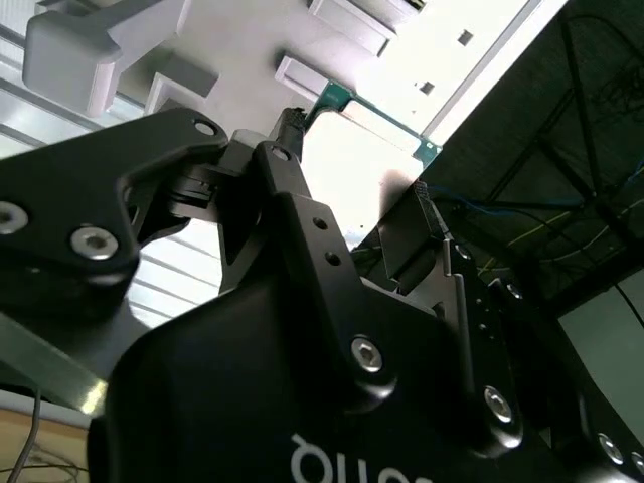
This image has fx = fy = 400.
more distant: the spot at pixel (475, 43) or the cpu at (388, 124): the spot at pixel (475, 43)
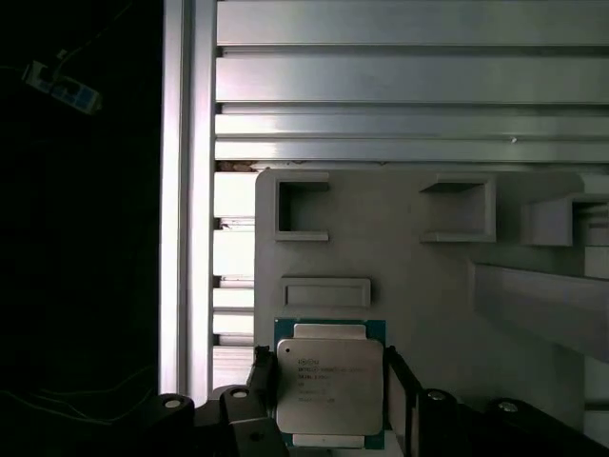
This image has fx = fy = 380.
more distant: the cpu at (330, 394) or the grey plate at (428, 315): the grey plate
